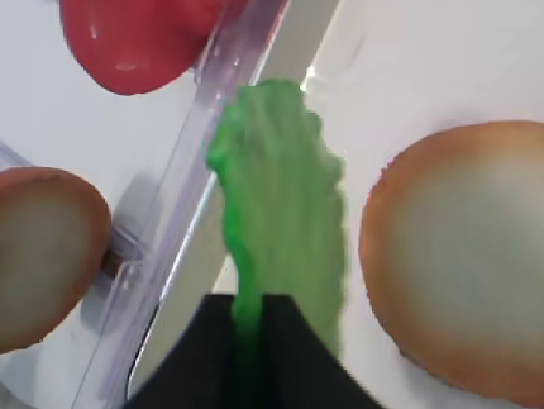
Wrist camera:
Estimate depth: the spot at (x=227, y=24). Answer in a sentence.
From the look of it, the spot at (x=227, y=24) is 10.4 inches from the camera.
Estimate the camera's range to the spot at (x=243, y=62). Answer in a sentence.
From where the picture was taken, the spot at (x=243, y=62) is about 10.8 inches away.
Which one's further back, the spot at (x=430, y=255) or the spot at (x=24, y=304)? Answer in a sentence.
Of the spot at (x=430, y=255) and the spot at (x=24, y=304), the more distant from the viewpoint is the spot at (x=24, y=304).
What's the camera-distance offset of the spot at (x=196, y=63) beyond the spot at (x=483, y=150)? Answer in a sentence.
Behind the spot at (x=483, y=150), at a greater camera distance, sits the spot at (x=196, y=63), by 2.5 inches.
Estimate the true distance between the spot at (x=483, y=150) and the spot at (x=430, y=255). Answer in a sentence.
The direct distance between the spot at (x=483, y=150) and the spot at (x=430, y=255) works out to 1.6 inches.
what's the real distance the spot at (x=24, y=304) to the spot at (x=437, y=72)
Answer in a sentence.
The spot at (x=437, y=72) lies at a distance from the spot at (x=24, y=304) of about 8.1 inches.
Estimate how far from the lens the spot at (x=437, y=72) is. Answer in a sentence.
The distance from the camera to the spot at (x=437, y=72) is 9.4 inches.
